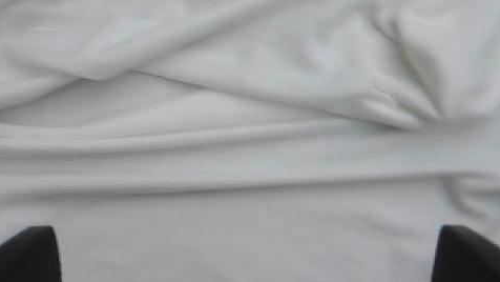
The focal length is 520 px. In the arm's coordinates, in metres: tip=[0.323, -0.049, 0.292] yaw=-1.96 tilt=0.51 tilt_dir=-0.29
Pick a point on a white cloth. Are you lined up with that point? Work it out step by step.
White cloth: pixel (246, 99)
Where the gripper would land: (268, 223)
Error right in the image ≈ -0.011 m
Error up in the image ≈ 0.078 m
Image right, in the arm's axes = (cos(yaw), sin(yaw)) = (cos(-1.96), sin(-1.96)) = (-0.379, -0.925)
Image up, in the arm's axes = (-sin(yaw), cos(yaw)) = (0.925, -0.379)
Move = error right × image right + error up × image up = -0.011 × (-0.379, -0.925) + 0.078 × (0.925, -0.379) = (0.076, -0.019) m
Target = tip + move = (0.323, -0.049) + (0.076, -0.019) = (0.399, -0.068) m
Length of the move = √(0.076² + (-0.019)²) = 0.078 m
Lined up (within 0.02 m)? 0.078 ≥ 0.02, so no
